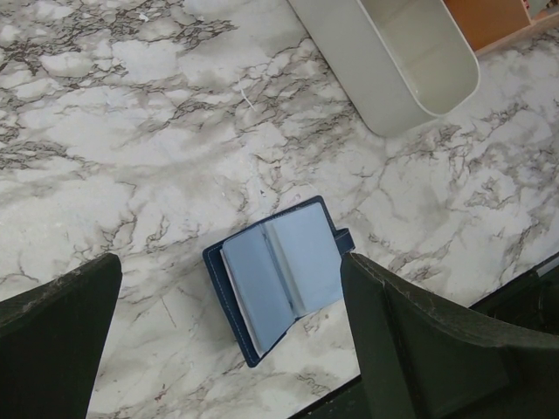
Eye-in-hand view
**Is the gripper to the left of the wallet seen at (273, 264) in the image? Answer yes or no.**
Yes.

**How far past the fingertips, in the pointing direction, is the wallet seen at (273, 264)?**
Roughly 10.7 cm.

